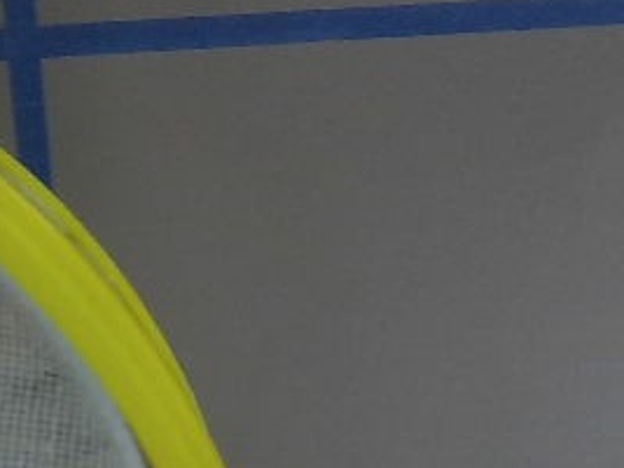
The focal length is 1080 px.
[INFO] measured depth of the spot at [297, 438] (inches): 13
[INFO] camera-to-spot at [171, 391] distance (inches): 6
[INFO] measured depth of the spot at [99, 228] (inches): 13
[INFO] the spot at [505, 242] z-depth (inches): 14
